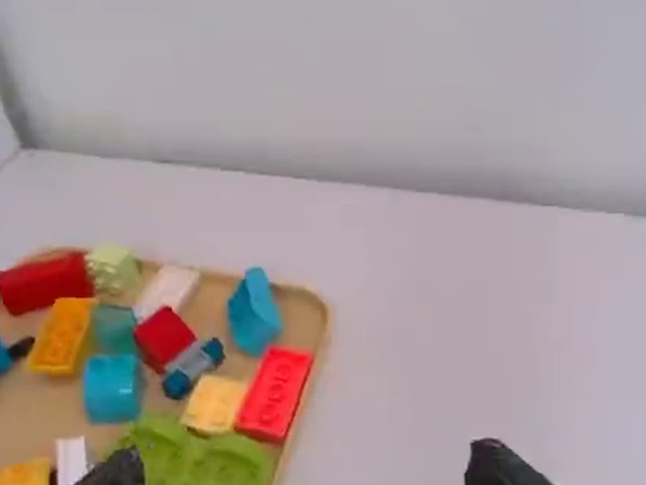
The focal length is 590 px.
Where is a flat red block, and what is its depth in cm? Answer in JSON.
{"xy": [273, 392], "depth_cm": 38.0}
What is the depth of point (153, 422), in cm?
34.8
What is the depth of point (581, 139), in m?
0.506
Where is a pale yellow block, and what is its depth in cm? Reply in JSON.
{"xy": [215, 404], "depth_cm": 36.6}
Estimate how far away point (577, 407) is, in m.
0.374
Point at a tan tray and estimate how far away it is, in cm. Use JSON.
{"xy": [15, 420], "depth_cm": 38.6}
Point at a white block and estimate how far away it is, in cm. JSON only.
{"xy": [68, 460], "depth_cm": 31.8}
